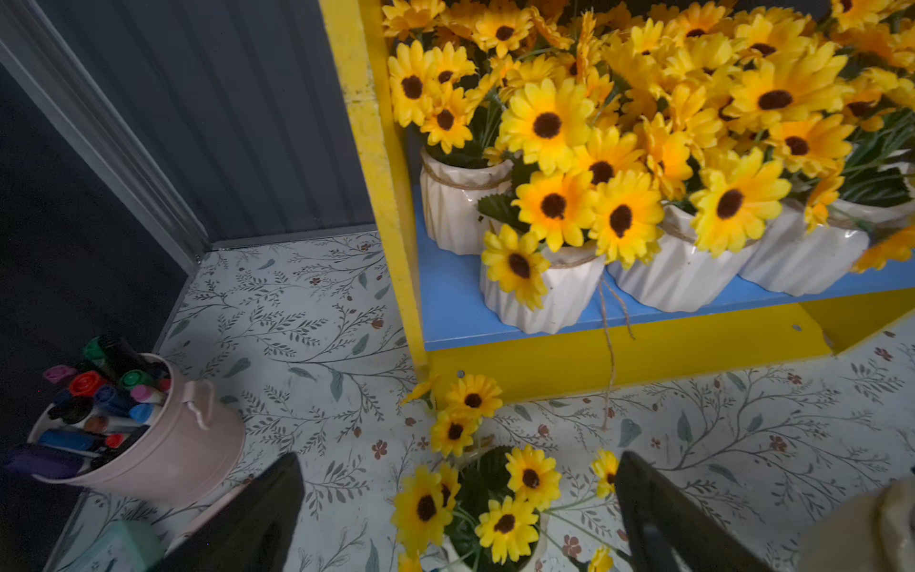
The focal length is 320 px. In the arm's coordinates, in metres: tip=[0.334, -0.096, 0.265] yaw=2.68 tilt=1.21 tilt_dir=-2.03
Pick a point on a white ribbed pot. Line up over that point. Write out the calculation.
White ribbed pot: at (452, 187)
Spot straight below the gripper: (460, 542)
Error right in the image ≈ -0.004 m
Error up in the image ≈ 0.199 m
Image right, in the arm's axes = (cos(yaw), sin(yaw)) = (cos(2.68), sin(2.68)) = (-0.895, 0.445)
Image up, in the arm's axes = (-sin(yaw), cos(yaw)) = (-0.445, -0.895)
Move = error right * image right + error up * image up = -0.004 * (-0.895, 0.445) + 0.199 * (-0.445, -0.895) = (-0.085, -0.180) m
Goal = tip + move = (0.334, -0.096) + (-0.085, -0.180) = (0.249, -0.276) m
Distance to move = sqrt((-0.085)^2 + (-0.180)^2) = 0.199 m
Already lined up (within 0.02 m)? 0.199 >= 0.02, so no
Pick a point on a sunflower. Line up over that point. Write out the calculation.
Sunflower: at (506, 531)
Spot straight below the gripper: (460, 542)
Error right in the image ≈ 0.028 m
Error up in the image ≈ 0.003 m
Image right, in the arm's axes = (cos(yaw), sin(yaw)) = (cos(2.68), sin(2.68)) = (-0.895, 0.445)
Image up, in the arm's axes = (-sin(yaw), cos(yaw)) = (-0.445, -0.895)
Move = error right * image right + error up * image up = 0.028 * (-0.895, 0.445) + 0.003 * (-0.445, -0.895) = (-0.026, 0.010) m
Goal = tip + move = (0.334, -0.096) + (-0.026, 0.010) = (0.308, -0.086) m
Distance to move = sqrt((-0.026)^2 + 0.010^2) = 0.028 m
Already lined up (within 0.02 m)? 0.028 >= 0.02, so no
